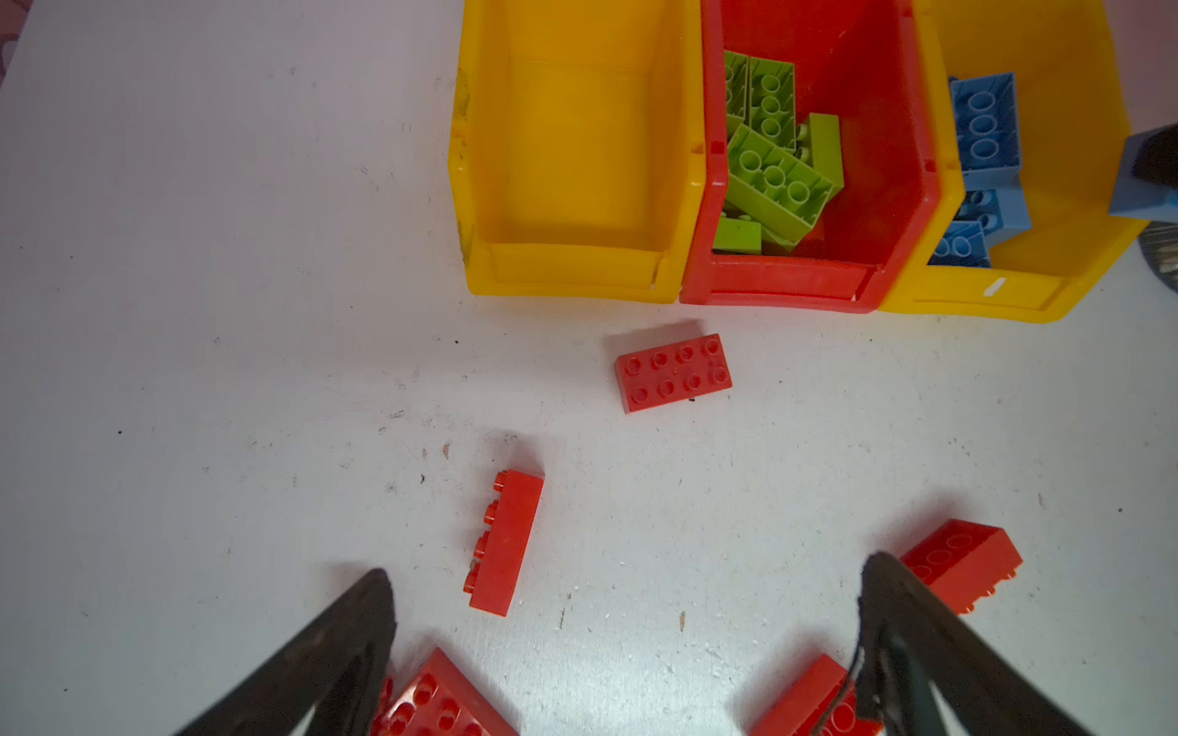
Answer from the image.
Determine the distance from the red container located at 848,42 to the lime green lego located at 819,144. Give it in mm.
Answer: 65 millimetres.
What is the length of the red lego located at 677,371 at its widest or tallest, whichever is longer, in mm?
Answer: 66 millimetres.
